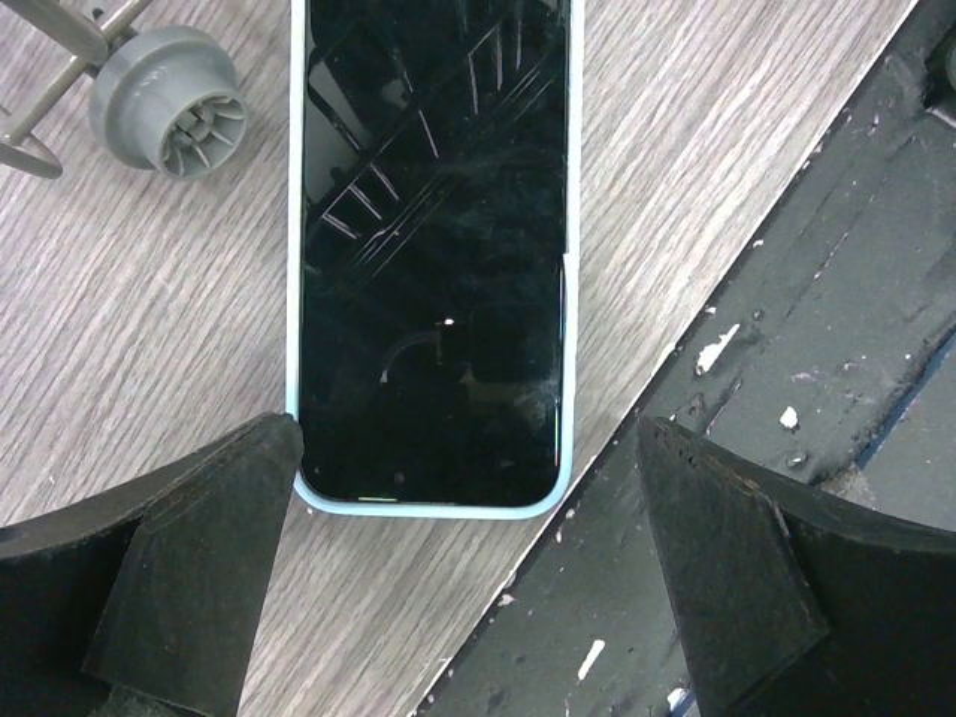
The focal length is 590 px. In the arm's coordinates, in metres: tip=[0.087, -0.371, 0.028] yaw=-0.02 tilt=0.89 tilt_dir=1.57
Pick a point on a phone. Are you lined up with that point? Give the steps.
Phone: at (433, 256)
Going straight down, the gripper lands at: (466, 431)
Gap right in the picture ≈ -0.008 m
Gap up in the picture ≈ 0.046 m
Picture right, in the arm's axes = (cos(yaw), sin(yaw)) = (cos(-0.02), sin(-0.02)) = (1.000, -0.020)
Picture up, in the arm's axes = (-sin(yaw), cos(yaw)) = (0.020, 1.000)
Move = gap right * picture right + gap up * picture up = -0.008 * (1.000, -0.020) + 0.046 * (0.020, 1.000) = (-0.007, 0.046) m
New position = tip + move = (0.087, -0.371) + (-0.007, 0.046) = (0.080, -0.325) m
Length of the move = sqrt((-0.007)^2 + 0.046^2) = 0.047 m
Lined up (within 0.02 m)? 0.047 >= 0.02, so no
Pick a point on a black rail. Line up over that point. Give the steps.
Black rail: at (808, 329)
Going straight down, the gripper lands at: (466, 431)
Gap right in the picture ≈ 0.095 m
Gap up in the picture ≈ 0.027 m
Picture right, in the arm's axes = (cos(yaw), sin(yaw)) = (cos(-0.02), sin(-0.02)) = (1.000, -0.020)
Picture up, in the arm's axes = (-sin(yaw), cos(yaw)) = (0.020, 1.000)
Move = gap right * picture right + gap up * picture up = 0.095 * (1.000, -0.020) + 0.027 * (0.020, 1.000) = (0.096, 0.025) m
New position = tip + move = (0.087, -0.371) + (0.096, 0.025) = (0.183, -0.346) m
Length of the move = sqrt(0.096^2 + 0.025^2) = 0.099 m
Lined up before moving (within 0.02 m)? 0.099 >= 0.02, so no
